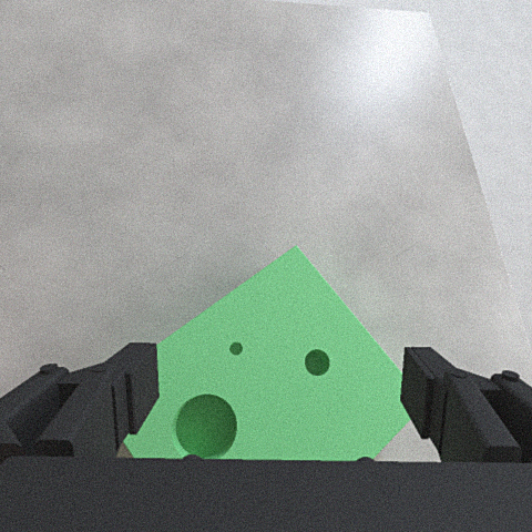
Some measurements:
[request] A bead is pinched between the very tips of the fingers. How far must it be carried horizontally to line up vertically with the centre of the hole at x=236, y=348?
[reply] 2.0 centimetres
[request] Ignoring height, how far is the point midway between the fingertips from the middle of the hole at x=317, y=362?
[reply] 2.8 centimetres
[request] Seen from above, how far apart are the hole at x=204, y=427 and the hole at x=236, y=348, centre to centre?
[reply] 3.9 centimetres
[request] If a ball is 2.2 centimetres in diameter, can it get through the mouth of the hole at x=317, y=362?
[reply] nope
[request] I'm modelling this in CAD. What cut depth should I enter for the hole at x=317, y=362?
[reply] 1.3 centimetres
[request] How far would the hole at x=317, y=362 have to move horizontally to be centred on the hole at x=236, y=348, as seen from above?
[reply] 4.2 centimetres
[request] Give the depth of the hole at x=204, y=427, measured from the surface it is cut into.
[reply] 1.9 centimetres
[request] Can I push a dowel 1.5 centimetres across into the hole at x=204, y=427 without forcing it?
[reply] yep
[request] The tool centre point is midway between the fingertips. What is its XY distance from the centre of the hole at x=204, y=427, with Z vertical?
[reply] 3.5 centimetres
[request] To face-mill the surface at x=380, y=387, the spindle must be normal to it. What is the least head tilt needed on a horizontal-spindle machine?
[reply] 90 degrees
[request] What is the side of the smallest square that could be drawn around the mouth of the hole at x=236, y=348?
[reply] 0.7 centimetres
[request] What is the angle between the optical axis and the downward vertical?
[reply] 20 degrees
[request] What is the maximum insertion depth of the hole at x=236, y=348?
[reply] 0.4 centimetres
